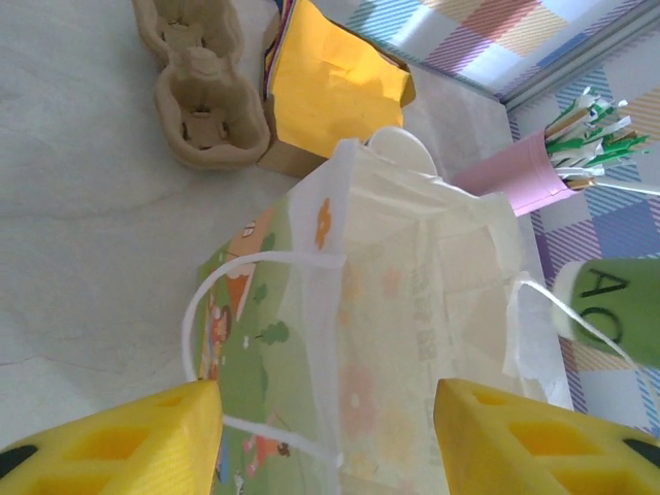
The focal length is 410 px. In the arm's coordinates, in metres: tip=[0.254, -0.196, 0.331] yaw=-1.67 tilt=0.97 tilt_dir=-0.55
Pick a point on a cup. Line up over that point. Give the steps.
Cup: pixel (609, 304)
Where the gripper would land: (123, 409)
Gap right in the picture: about 0.244 m
Gap up in the picture: about 0.062 m
Picture right, in the arm's axes = (cos(yaw), sin(yaw)) = (cos(-1.67), sin(-1.67)) = (-0.099, -0.995)
Picture up, in the arm's axes = (-sin(yaw), cos(yaw)) = (0.995, -0.099)
Move = gap right * picture right + gap up * picture up = 0.244 * (-0.099, -0.995) + 0.062 * (0.995, -0.099) = (0.038, -0.249) m
New position = tip + move = (0.254, -0.196) + (0.038, -0.249) = (0.292, -0.445) m
Length of the move = sqrt(0.038^2 + (-0.249)^2) = 0.252 m
Lined up already (within 0.02 m)? 0.252 >= 0.02, so no
